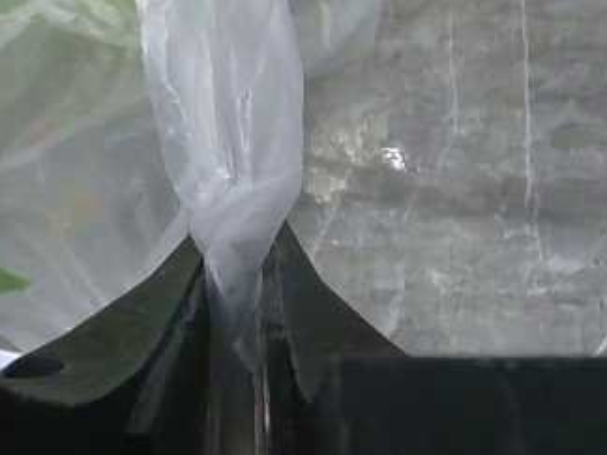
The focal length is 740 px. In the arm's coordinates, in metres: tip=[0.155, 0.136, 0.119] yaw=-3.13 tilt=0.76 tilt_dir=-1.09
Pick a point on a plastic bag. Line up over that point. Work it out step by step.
Plastic bag: pixel (199, 36)
Where the gripper would land: (389, 134)
Gap right in the image ≈ -0.010 m
Gap up in the image ≈ 0.039 m
Image right, in the arm's axes = (cos(yaw), sin(yaw)) = (cos(-3.13), sin(-3.13)) = (-1.000, -0.012)
Image up, in the arm's axes = (-sin(yaw), cos(yaw)) = (0.012, -1.000)
Move = gap right × image right + gap up × image up = -0.010 × (-1.000, -0.012) + 0.039 × (0.012, -1.000) = (0.010, -0.039) m
Target = tip + move = (0.155, 0.136) + (0.010, -0.039) = (0.165, 0.097) m
Length of the move = √(0.010² + (-0.039)²) = 0.040 m
Lined up to begin with (within 0.02 m)? 0.040 ≥ 0.02, so no
